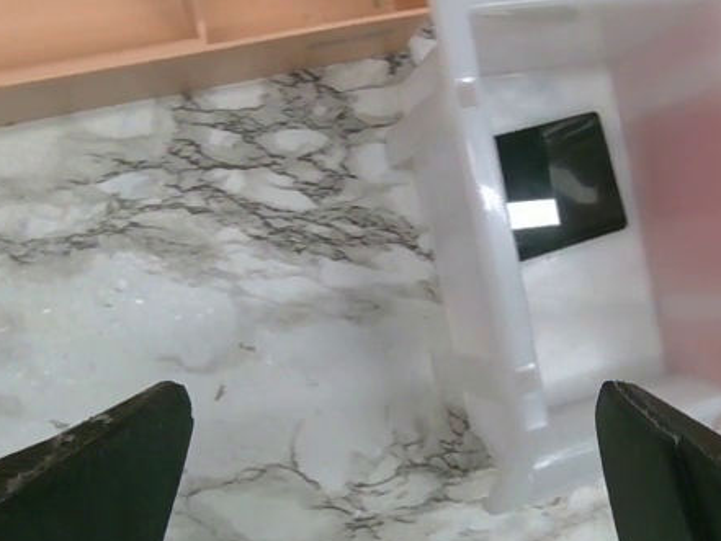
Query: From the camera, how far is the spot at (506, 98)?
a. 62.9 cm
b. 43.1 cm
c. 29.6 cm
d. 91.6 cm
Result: c
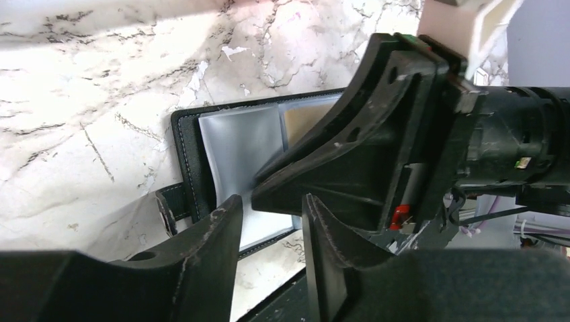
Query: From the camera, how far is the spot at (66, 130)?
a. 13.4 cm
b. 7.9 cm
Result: a
